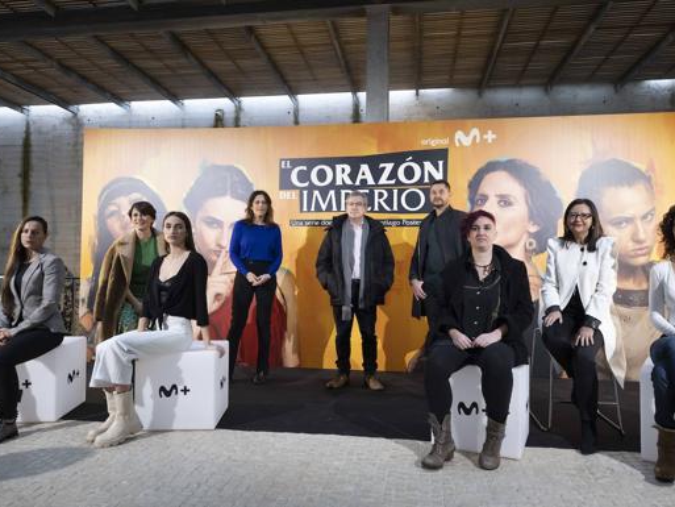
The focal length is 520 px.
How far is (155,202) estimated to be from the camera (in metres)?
5.61

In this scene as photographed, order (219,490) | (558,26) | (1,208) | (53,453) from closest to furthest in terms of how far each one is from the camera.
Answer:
(219,490) → (53,453) → (558,26) → (1,208)

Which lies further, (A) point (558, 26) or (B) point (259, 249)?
(A) point (558, 26)

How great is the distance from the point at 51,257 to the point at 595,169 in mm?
4550

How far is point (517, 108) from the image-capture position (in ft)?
29.3

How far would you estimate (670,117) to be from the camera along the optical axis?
15.4 feet

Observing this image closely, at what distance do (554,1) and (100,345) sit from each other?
18.6 ft

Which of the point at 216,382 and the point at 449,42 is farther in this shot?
the point at 449,42

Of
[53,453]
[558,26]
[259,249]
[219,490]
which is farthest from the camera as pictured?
[558,26]

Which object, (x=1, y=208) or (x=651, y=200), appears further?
(x=1, y=208)

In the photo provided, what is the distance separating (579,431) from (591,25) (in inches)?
214

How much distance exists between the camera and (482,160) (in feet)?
16.4

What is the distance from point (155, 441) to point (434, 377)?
162 centimetres

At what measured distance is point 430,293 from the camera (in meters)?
3.79

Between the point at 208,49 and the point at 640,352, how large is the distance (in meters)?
6.59

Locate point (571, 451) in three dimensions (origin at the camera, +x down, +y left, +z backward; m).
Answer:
(1.08, -1.29, -2.83)

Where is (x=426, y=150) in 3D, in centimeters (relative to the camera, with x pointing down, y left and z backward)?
(-100, -87, -505)

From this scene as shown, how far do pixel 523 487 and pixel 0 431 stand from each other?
111 inches

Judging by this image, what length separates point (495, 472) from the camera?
2535mm

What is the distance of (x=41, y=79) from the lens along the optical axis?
8.63 m

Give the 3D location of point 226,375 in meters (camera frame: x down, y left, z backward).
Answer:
(0.84, 0.76, -3.60)

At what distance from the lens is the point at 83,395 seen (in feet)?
12.5

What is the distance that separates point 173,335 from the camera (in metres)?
3.10
